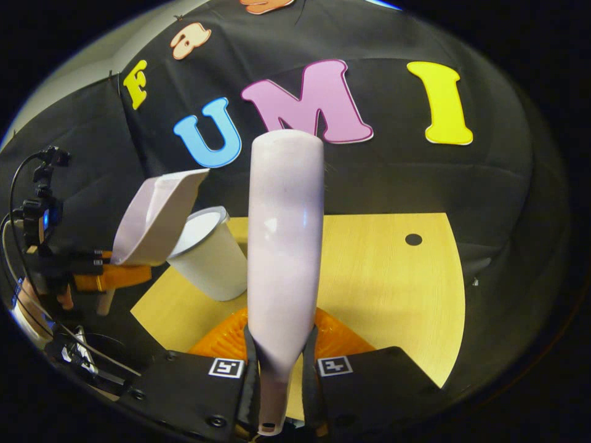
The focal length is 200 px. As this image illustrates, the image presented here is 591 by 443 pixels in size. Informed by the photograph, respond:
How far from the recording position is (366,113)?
42.9 cm

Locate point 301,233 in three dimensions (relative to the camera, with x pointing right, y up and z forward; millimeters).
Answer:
(3, -6, 90)

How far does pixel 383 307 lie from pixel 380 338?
0.086m

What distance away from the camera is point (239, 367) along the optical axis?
5.8 cm

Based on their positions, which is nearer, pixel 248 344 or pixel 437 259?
pixel 248 344

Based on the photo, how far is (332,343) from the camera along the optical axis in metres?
0.085

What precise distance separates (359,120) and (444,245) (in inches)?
17.53

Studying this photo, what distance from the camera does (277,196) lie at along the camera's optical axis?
0.089 m

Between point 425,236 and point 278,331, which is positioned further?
point 425,236

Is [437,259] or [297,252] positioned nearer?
[297,252]

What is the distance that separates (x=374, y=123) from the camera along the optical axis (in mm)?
443

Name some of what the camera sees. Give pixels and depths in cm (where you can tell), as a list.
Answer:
- broom (282, 246): 8.9 cm
- bin (209, 258)
- desk (385, 276): 44.0 cm

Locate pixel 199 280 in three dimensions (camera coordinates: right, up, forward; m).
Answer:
(-0.227, -0.161, 0.414)

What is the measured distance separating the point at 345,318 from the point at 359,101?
23.39 inches

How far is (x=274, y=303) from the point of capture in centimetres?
8.9

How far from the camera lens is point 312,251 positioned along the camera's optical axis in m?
0.093

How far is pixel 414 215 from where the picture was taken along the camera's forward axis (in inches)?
22.83

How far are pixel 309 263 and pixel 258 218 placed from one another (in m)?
0.035
